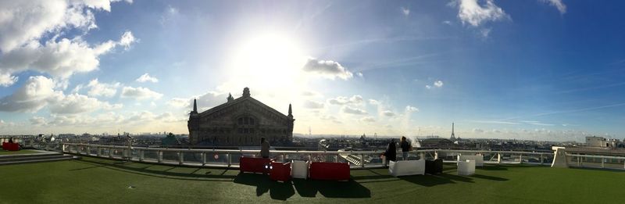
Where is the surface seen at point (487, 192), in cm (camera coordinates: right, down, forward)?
(611, 317, 1146)

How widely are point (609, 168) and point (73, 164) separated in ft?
107

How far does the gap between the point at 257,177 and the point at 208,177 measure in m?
2.14

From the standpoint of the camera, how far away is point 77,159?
22266 millimetres

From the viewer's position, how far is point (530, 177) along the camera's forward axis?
15.7 m

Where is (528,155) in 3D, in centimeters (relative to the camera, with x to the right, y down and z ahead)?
(1571, 386, 2383)

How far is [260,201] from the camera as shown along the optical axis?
987 cm

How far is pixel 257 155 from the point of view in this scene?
18828 mm

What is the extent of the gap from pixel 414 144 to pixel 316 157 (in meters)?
60.8

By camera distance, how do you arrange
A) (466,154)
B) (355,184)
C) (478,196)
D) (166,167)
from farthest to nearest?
(466,154), (166,167), (355,184), (478,196)

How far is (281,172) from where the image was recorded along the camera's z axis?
1347 cm

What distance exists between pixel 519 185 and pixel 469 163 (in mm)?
3060

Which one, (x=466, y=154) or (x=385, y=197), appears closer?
(x=385, y=197)

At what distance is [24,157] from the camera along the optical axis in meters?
19.6

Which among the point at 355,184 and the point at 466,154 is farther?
the point at 466,154

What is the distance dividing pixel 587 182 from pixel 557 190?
3505 millimetres

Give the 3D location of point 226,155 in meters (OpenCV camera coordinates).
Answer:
(-5.21, 3.21, 19.78)

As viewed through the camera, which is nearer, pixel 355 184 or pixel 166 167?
pixel 355 184

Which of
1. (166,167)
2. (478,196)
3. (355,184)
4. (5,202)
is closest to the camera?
(5,202)

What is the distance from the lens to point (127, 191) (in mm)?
10789

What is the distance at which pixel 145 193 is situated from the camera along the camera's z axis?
34.7ft

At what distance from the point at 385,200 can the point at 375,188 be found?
1.94 meters

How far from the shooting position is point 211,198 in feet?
32.5
